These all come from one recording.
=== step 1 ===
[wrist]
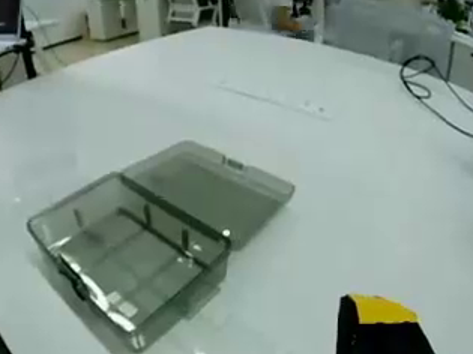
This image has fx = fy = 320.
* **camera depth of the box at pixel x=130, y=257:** 0.293m
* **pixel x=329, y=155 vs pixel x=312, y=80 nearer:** Pixel x=329, y=155
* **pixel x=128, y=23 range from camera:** 4.379m
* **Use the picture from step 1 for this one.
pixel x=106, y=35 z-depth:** 4.203m
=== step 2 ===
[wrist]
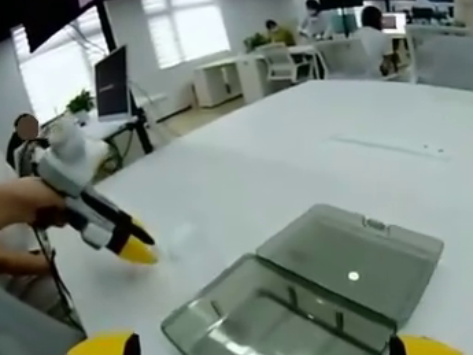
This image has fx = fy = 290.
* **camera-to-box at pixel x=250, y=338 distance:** 0.238m
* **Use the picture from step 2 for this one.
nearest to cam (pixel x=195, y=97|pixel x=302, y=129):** Pixel x=302, y=129
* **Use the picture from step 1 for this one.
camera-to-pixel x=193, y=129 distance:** 0.509m
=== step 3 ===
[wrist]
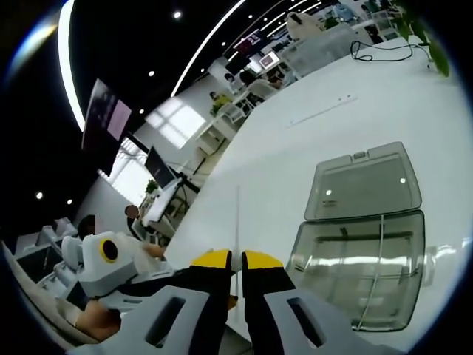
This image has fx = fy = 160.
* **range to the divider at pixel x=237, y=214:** 0.400m
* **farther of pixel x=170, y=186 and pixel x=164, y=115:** Pixel x=164, y=115
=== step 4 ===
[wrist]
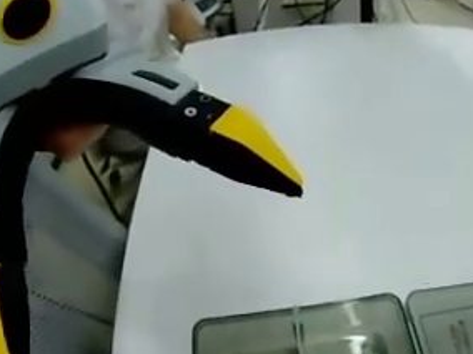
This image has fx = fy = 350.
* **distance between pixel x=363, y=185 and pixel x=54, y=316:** 0.302m
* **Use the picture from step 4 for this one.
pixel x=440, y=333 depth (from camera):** 0.160m
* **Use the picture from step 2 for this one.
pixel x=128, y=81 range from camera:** 0.831m
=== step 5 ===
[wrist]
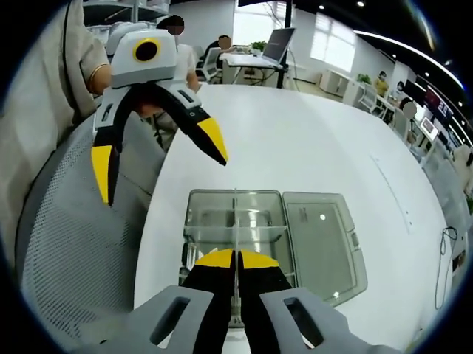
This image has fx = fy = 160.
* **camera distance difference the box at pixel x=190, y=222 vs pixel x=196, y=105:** 0.026m
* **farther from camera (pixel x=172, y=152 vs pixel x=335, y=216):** Pixel x=172, y=152
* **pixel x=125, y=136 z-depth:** 0.221m
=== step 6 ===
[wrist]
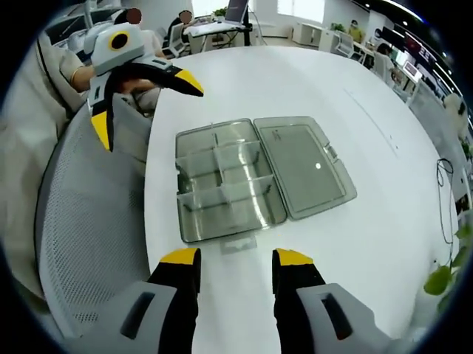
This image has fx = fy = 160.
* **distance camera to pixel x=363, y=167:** 0.229m
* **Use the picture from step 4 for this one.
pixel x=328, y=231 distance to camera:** 0.268m
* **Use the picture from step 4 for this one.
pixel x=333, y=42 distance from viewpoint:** 0.583m
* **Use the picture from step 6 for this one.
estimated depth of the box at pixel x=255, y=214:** 0.205m
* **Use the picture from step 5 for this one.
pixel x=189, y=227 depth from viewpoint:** 0.155m
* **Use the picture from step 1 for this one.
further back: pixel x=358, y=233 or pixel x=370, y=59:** Pixel x=370, y=59
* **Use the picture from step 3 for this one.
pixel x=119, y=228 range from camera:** 3.500m
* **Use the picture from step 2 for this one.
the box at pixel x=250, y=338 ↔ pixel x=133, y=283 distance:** 0.193m
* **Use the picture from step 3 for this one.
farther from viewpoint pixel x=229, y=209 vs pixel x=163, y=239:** Pixel x=163, y=239
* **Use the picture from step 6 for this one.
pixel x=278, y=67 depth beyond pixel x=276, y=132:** 0.178m
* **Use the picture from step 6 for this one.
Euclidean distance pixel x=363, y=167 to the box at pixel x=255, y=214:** 0.234m
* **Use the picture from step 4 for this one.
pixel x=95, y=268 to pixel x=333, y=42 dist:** 0.521m
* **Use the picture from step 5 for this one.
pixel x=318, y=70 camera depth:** 3.395m
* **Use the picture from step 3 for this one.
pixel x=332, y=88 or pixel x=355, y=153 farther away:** Pixel x=332, y=88
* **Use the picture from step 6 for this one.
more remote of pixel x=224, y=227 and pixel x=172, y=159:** Pixel x=172, y=159
